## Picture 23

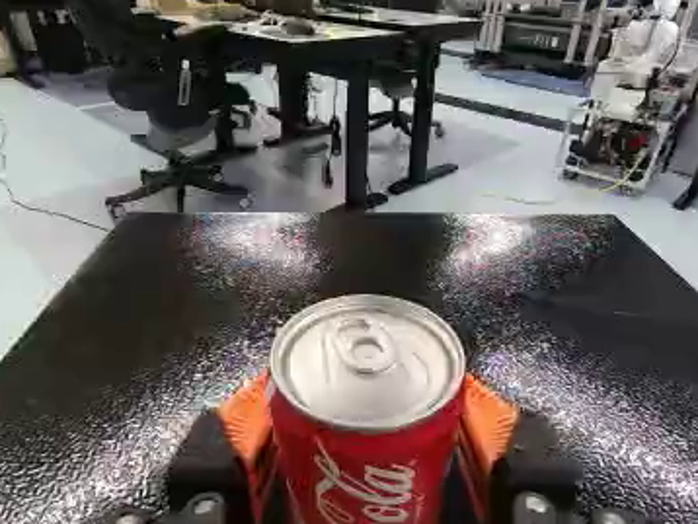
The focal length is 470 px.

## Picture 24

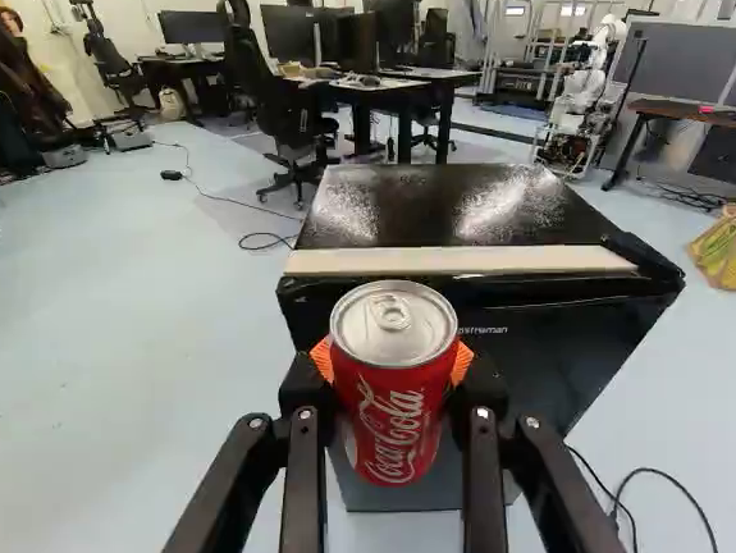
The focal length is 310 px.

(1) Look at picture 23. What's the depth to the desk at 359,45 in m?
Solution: Close to 1.63 m.
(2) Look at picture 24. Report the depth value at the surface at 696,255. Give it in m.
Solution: I'd say 1.68 m.
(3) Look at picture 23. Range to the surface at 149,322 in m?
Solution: That's 0.30 m.
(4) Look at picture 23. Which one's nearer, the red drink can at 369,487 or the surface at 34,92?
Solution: That would be the red drink can at 369,487.
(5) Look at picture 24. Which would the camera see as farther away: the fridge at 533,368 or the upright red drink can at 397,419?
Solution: The fridge is the farther one.
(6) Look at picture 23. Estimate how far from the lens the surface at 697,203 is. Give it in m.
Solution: It's roughly 2.58 m from the lens.
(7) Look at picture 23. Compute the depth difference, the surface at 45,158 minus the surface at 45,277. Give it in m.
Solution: 1.06 m more distance.
